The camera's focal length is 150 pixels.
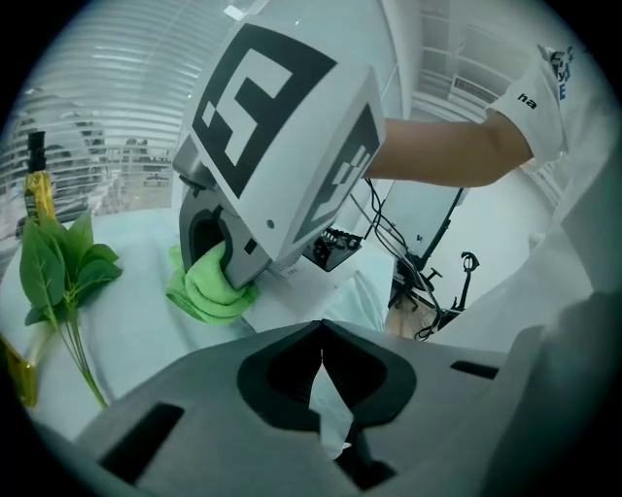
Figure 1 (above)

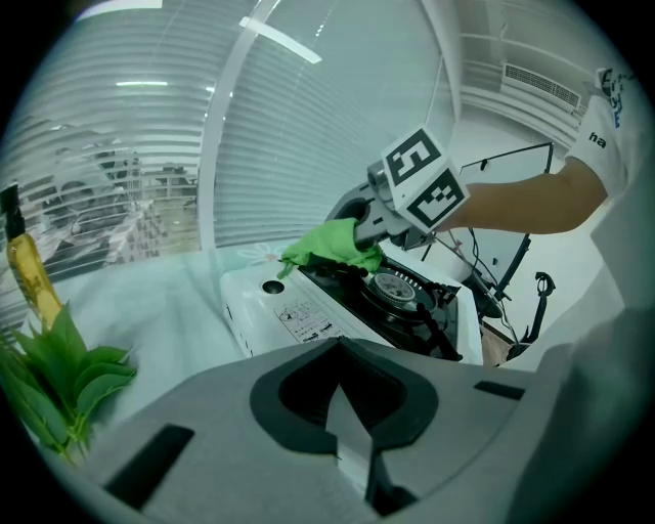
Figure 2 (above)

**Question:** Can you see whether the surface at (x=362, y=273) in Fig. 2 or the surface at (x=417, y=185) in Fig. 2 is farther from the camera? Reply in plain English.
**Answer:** The surface at (x=362, y=273) in Fig. 2 is further.

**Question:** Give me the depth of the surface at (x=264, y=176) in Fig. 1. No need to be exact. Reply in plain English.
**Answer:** Maybe 2 inches.

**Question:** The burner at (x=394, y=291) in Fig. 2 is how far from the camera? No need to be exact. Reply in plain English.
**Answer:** Somewhere near 9 inches.

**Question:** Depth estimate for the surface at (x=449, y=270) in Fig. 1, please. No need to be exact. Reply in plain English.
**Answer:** 73 inches.

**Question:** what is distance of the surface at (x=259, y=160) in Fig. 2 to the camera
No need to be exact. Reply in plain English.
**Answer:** The depth is 13 inches.

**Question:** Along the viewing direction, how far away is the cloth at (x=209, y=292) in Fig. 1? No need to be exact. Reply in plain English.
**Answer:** Maybe 4 inches.

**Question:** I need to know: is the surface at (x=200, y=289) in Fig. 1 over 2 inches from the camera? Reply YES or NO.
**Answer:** YES

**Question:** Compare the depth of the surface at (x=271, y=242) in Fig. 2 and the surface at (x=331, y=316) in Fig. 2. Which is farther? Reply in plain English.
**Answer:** The farther one is the surface at (x=271, y=242) in Fig. 2.

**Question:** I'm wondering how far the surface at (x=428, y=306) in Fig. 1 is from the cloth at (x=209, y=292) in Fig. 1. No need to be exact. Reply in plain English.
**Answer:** Somewhere around 122 inches.

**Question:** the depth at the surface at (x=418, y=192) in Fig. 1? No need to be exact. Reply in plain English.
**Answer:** The camera is 44 inches from the surface at (x=418, y=192) in Fig. 1.

